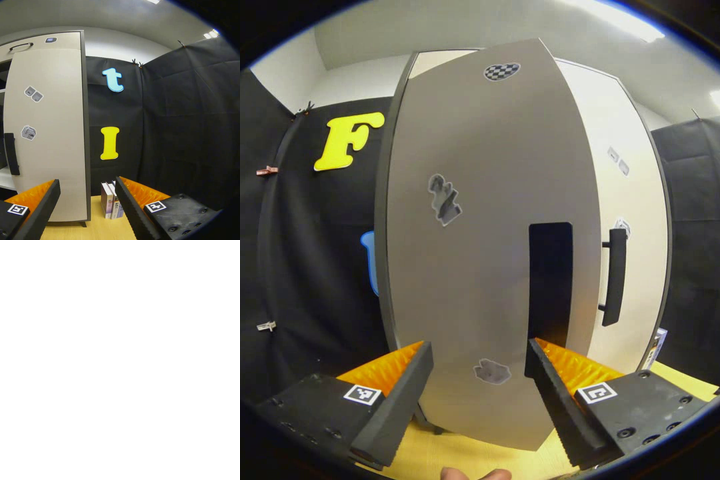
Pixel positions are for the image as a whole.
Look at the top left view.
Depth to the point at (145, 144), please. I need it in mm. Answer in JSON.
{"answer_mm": 1215}
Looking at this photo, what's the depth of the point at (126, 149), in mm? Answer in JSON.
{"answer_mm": 1172}
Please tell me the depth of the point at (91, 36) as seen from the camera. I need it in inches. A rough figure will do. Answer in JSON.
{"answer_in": 53}
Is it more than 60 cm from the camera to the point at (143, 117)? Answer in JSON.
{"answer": true}
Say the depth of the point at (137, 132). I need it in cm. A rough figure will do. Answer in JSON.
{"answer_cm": 124}
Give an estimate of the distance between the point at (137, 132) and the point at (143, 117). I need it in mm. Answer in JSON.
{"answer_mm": 193}
